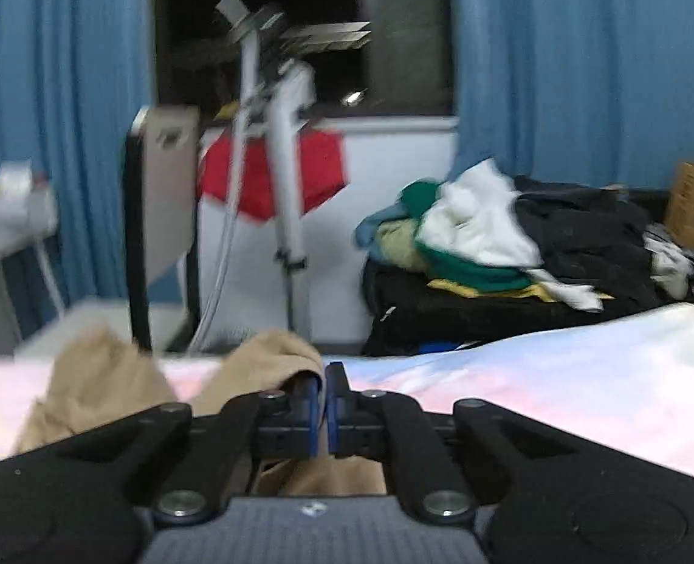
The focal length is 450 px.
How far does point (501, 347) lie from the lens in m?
0.418

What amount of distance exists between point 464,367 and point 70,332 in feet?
3.544

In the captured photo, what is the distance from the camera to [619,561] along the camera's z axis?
4.3cm

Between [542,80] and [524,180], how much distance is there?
0.369 meters

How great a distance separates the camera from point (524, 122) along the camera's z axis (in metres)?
1.311

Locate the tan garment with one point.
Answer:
[271,357]

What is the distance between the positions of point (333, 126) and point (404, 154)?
0.833 feet

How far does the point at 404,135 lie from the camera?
1431 mm

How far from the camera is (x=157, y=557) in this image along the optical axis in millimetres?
45

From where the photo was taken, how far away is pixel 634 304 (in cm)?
92.8

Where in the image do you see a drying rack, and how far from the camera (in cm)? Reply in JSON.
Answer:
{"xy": [271, 151], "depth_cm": 91.8}

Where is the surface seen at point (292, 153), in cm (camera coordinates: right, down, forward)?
(-11.3, -27.1, 92.0)

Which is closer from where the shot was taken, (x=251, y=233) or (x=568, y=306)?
(x=568, y=306)

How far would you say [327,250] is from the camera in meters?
1.547

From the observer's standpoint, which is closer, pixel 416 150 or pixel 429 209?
pixel 429 209

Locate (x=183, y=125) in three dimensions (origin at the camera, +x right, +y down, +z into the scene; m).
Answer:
(-0.372, -0.359, 0.943)

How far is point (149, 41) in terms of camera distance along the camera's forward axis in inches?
56.14

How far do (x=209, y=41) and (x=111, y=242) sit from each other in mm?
943

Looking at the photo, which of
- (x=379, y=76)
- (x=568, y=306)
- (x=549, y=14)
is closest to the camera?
(x=568, y=306)
